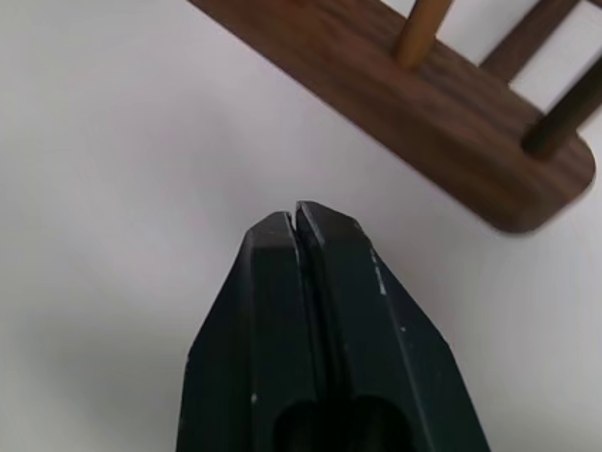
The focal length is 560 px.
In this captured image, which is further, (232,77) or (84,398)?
(232,77)

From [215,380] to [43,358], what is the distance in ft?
0.242

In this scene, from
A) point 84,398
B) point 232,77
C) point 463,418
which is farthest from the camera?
point 232,77

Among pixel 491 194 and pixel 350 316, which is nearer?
pixel 350 316

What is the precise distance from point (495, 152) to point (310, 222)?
0.080 m

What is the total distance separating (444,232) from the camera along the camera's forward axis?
0.153m

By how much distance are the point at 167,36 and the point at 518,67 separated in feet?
0.349

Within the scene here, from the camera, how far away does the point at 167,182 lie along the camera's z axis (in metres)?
0.144

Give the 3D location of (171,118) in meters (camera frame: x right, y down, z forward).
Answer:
(-0.036, -0.030, 0.155)

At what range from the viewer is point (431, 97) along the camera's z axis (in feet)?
0.488

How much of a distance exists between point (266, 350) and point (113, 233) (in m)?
0.084

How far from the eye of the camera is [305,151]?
157 mm

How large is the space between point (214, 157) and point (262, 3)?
0.048 m

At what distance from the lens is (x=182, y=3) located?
178 mm

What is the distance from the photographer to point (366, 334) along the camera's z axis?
0.064m

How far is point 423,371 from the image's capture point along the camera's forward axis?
64 millimetres

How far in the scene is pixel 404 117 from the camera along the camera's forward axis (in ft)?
0.505

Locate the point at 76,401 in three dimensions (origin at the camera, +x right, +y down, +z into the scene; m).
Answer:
(-0.047, 0.037, 0.116)

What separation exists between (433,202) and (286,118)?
0.047 meters

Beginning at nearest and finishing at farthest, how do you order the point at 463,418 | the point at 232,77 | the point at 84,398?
1. the point at 463,418
2. the point at 84,398
3. the point at 232,77

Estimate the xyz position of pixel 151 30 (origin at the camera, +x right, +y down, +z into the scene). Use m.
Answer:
(-0.047, -0.062, 0.170)

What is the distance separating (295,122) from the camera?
16.2 cm

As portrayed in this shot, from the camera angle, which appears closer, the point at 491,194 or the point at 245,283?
the point at 245,283
